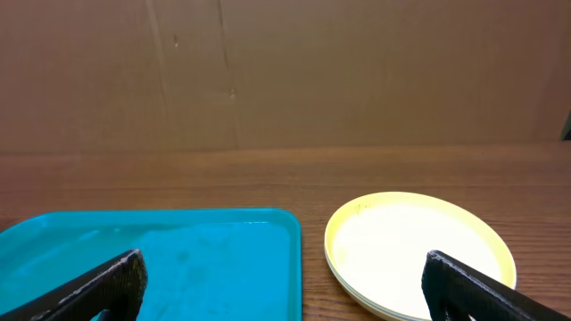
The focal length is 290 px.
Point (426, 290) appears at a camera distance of 93 millimeters.
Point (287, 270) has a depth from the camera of 319 millimeters.
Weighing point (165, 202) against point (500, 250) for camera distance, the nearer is point (500, 250).
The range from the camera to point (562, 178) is 442 millimeters.
